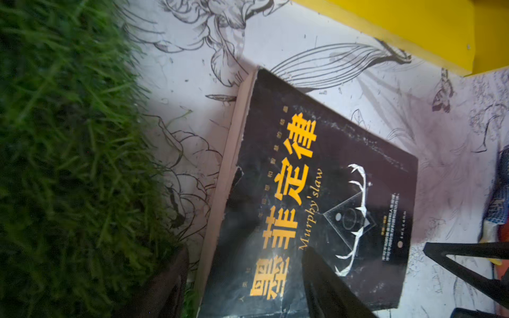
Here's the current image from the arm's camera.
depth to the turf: 68 millimeters
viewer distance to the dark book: 133 millimeters
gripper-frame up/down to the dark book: up: 9 millimeters
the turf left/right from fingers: left: 60 millimeters
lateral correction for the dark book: right
